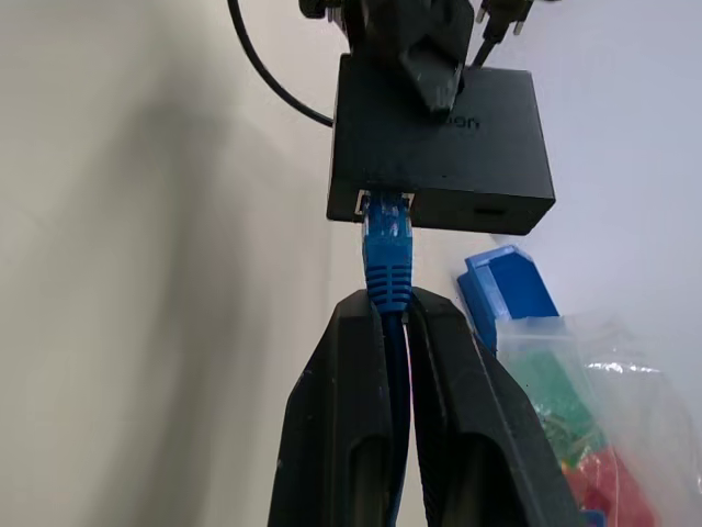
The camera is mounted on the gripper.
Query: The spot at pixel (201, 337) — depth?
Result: 0.174 m
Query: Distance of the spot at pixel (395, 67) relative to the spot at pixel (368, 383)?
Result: 0.088 m
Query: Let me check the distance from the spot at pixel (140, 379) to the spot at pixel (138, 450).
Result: 0.023 m
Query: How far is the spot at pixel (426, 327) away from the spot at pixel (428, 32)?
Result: 0.082 m
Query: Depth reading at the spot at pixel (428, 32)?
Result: 0.114 m
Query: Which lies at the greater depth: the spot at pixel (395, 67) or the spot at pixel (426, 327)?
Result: the spot at pixel (395, 67)
